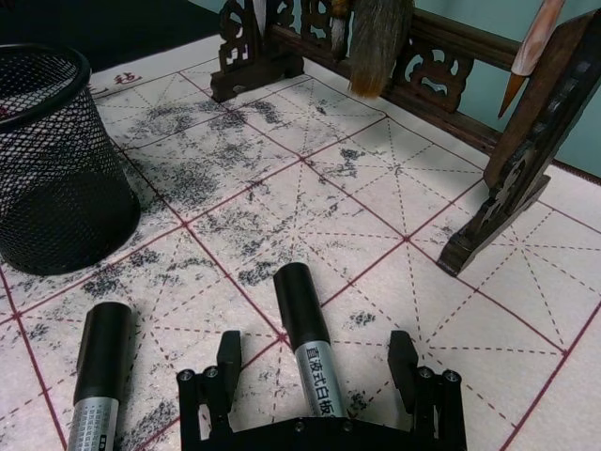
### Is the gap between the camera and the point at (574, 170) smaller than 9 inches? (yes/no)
no

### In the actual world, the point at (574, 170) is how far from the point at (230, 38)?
~11.8 inches

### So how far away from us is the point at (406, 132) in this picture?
~12.5 inches

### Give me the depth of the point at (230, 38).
~12.7 inches

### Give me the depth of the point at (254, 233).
~9.4 inches

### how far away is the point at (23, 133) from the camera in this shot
~6.2 inches

